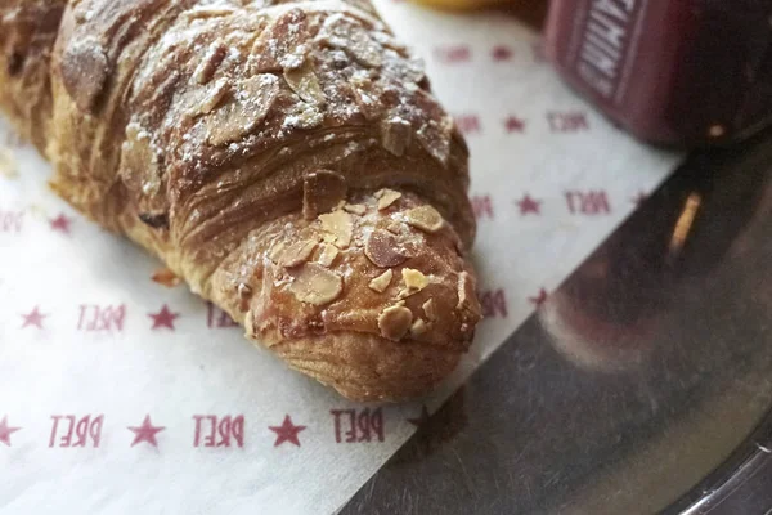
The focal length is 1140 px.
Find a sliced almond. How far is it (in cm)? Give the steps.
Position in the image: (243, 110)
Edges: (210, 143), (275, 77)
Span in the image = √((275 - 210)² + (143 - 77)²) = 93 px
Actual span ≈ 1.9 cm
Depth = focal length × actual span / span in the image = 1140 × 1.9 / 93 = 23.3 cm
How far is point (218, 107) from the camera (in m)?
0.234
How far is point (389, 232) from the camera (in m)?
0.228
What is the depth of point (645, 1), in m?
0.268
